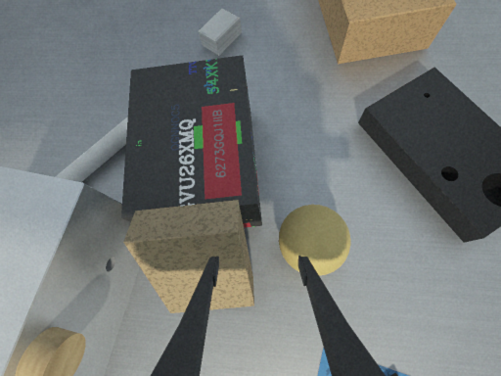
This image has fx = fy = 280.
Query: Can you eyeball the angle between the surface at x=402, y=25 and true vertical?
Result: 0 degrees
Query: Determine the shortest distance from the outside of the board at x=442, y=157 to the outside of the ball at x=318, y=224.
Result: 6.4 centimetres
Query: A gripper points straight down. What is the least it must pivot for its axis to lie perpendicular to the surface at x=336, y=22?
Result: 90 degrees
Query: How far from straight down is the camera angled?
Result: 19 degrees
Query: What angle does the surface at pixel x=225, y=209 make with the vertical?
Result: 60 degrees
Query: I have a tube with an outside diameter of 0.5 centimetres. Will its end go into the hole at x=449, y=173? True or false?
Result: true
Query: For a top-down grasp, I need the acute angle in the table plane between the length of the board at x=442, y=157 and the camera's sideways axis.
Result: 59 degrees
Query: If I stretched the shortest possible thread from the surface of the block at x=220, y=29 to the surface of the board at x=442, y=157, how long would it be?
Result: 13.3 centimetres
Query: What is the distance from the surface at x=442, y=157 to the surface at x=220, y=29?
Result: 19.7 centimetres
